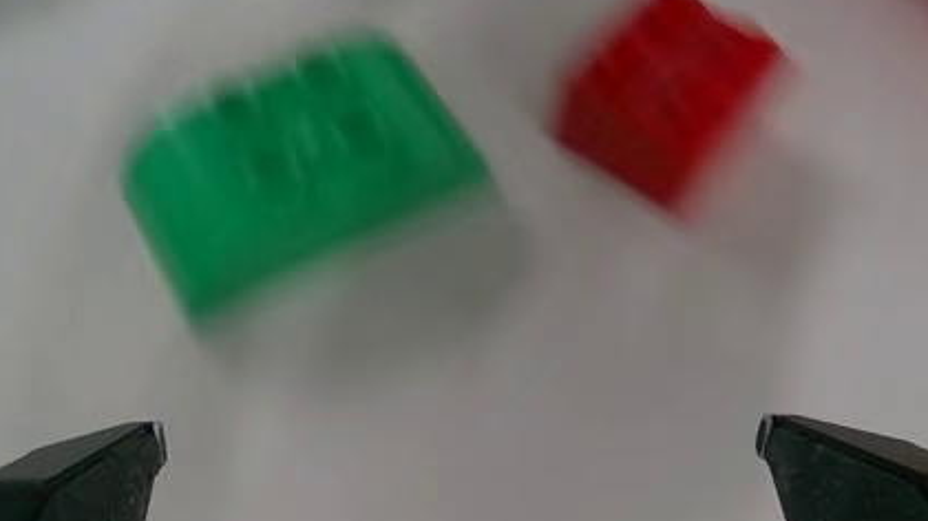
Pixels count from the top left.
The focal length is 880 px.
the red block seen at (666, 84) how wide 3 centimetres
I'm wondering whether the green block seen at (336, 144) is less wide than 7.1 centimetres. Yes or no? yes
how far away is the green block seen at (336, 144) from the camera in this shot 16 centimetres
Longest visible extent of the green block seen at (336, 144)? 6 centimetres
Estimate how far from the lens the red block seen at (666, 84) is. 17 centimetres
